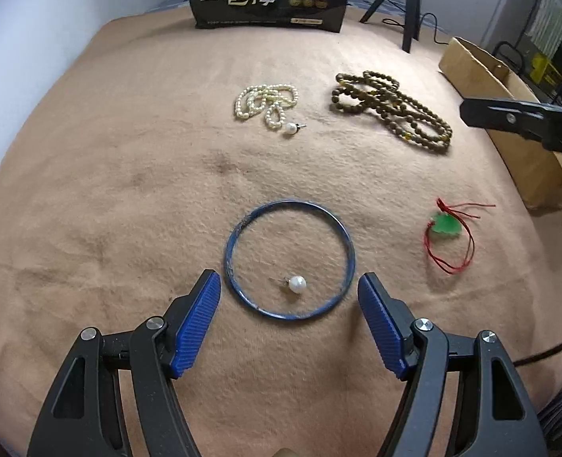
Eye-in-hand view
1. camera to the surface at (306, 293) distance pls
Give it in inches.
5
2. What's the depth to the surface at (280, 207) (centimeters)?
14
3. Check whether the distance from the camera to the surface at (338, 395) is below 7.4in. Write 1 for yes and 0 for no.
1
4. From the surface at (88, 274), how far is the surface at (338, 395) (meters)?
0.16
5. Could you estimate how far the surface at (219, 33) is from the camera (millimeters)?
254
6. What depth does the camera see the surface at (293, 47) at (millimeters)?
235
